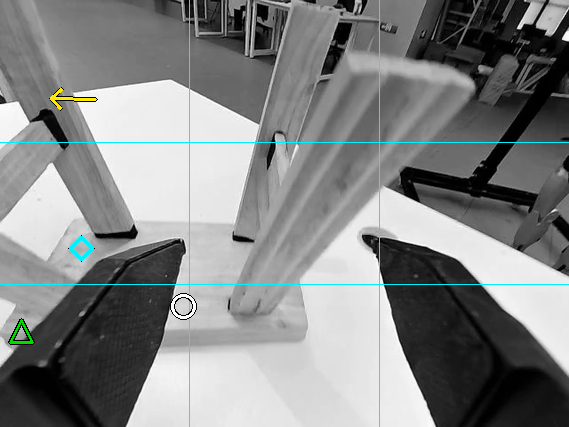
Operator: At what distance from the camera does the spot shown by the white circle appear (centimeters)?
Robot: 23.4
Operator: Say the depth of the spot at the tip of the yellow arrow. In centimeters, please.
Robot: 17.2
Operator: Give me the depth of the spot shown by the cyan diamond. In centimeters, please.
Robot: 26.5
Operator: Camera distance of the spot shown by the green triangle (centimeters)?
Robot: 19.7
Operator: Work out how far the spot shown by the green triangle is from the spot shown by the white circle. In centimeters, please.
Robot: 11.5
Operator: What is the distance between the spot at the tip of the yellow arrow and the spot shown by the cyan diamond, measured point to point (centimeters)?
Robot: 14.6
